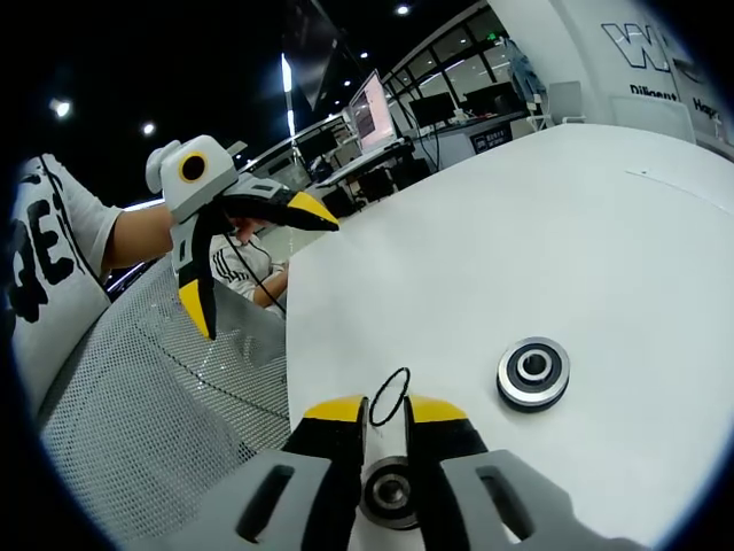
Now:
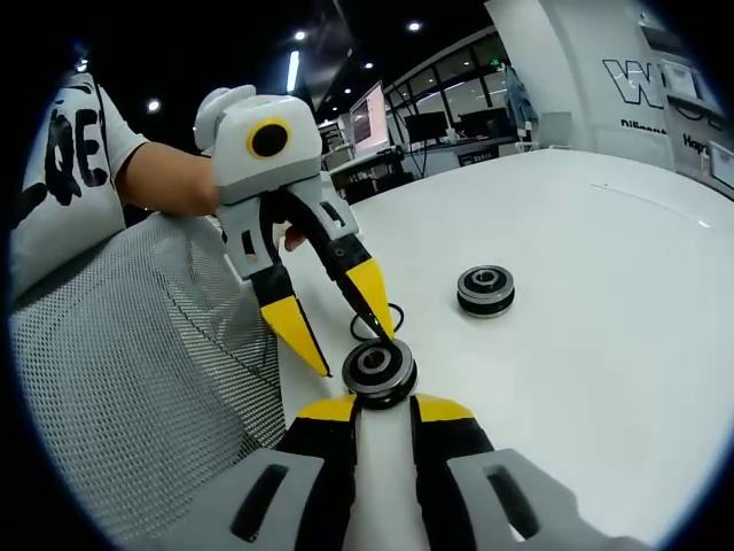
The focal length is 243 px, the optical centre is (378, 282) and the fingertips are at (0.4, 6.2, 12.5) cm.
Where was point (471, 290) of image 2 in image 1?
[519, 387]
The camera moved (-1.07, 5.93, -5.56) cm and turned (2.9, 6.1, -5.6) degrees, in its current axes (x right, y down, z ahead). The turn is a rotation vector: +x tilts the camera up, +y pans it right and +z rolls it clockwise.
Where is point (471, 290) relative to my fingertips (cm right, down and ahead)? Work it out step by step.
Match in image 1: (519, 387)
Lens distortion: too large to triangulate
Estimated depth ≈ 16.2 cm
Right of the camera ≈ 6.6 cm
Down from the camera ≈ 0.6 cm
Offset = (right, down, depth) − fingertips = (6.6, 0.6, 16.2) − (0.4, 6.2, 12.5) = (6.2, -5.6, 3.7) cm
Would the fingertips close on that exact spot? no
